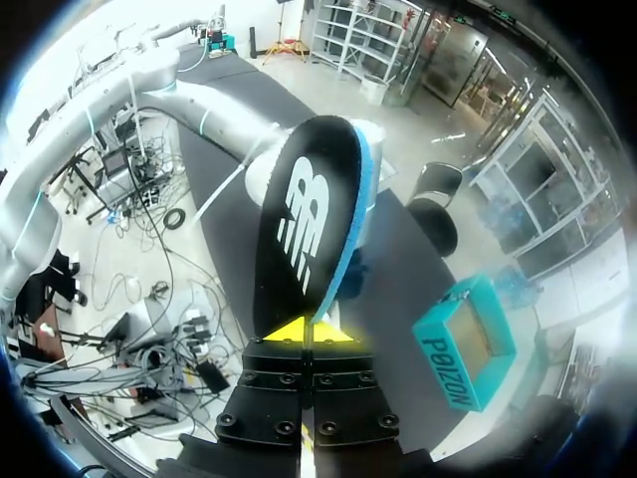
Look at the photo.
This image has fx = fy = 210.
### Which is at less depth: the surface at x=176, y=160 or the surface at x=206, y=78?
surface at x=206, y=78

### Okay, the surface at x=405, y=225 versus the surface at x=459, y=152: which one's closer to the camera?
surface at x=405, y=225

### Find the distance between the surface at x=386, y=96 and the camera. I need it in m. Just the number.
2.60

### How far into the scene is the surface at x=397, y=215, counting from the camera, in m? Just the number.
0.74

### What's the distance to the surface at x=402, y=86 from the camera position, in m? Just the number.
2.47

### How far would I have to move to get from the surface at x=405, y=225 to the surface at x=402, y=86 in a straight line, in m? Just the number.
3.19

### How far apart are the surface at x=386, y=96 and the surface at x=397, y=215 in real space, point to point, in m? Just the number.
3.01

